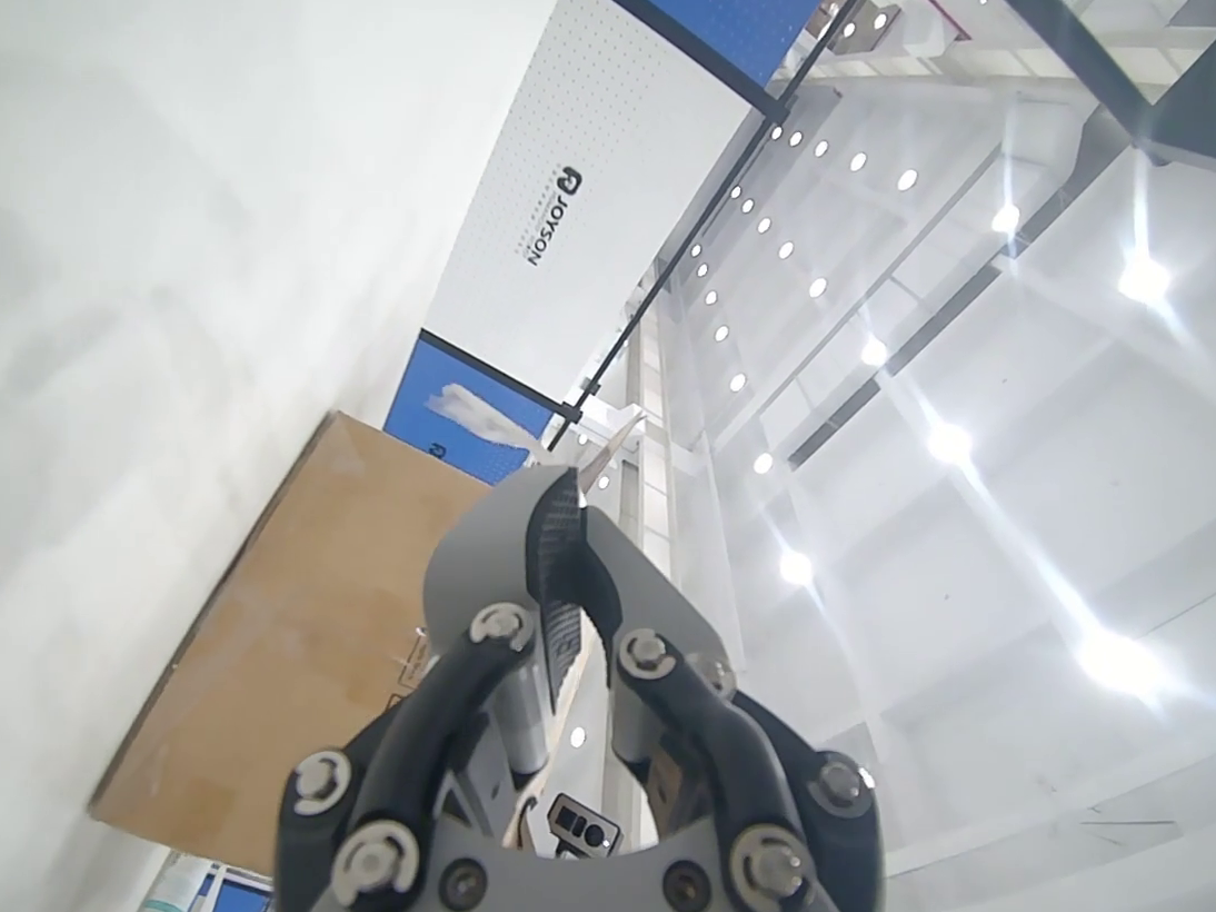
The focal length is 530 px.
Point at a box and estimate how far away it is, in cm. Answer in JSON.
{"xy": [307, 640], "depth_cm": 25.8}
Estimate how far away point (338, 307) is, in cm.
24.7
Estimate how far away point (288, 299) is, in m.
0.193
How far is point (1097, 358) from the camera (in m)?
4.116
